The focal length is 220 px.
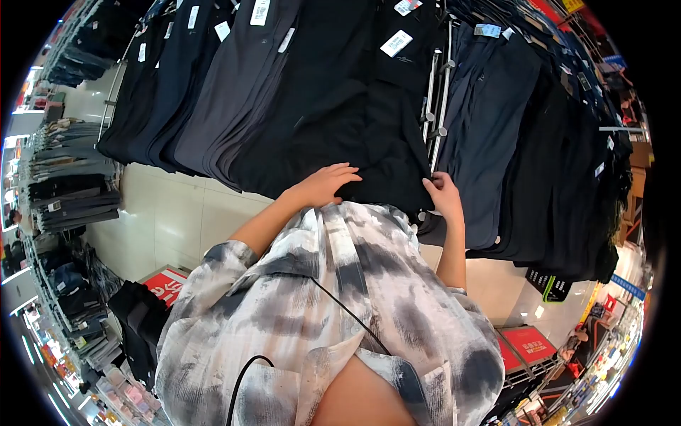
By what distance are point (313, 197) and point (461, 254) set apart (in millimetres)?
341

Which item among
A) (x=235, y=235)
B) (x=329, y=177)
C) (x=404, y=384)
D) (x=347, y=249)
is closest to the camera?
(x=404, y=384)

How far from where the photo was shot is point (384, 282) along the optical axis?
244 mm

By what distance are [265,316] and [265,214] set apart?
24.2 cm

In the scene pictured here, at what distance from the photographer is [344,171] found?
1.604 ft

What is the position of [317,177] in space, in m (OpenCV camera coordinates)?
(-0.024, -0.087, 0.462)

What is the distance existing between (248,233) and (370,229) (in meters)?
0.221

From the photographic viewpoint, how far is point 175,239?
1570mm

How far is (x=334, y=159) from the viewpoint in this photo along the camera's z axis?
1.710ft

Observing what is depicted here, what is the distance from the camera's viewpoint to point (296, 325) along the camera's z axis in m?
0.181

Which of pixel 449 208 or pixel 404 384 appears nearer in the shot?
pixel 404 384

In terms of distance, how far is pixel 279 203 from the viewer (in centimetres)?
41.1

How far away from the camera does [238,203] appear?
1497 millimetres

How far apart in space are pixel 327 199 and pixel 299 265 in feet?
0.728

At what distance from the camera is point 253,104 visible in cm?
58.3

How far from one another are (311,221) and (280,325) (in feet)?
0.668

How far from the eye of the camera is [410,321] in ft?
0.643

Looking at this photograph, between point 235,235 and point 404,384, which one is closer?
point 404,384

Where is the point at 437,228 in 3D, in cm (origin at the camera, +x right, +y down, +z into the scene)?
(30.0, 2.9, 54.3)

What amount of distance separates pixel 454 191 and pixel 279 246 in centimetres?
39.4

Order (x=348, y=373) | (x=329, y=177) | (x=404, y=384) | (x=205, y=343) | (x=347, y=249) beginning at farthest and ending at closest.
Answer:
(x=329, y=177), (x=347, y=249), (x=205, y=343), (x=348, y=373), (x=404, y=384)

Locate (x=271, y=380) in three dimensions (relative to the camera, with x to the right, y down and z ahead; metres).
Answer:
(-0.040, 0.113, 0.116)
